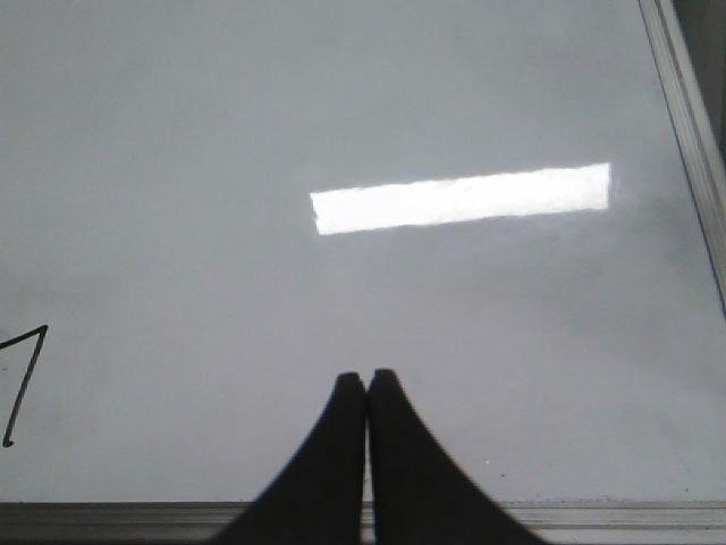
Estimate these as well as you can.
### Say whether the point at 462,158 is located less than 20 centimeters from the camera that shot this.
No.

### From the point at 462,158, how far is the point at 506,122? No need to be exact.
4 centimeters.

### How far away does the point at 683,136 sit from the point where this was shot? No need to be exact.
31 centimeters.

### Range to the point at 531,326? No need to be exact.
28 centimeters.

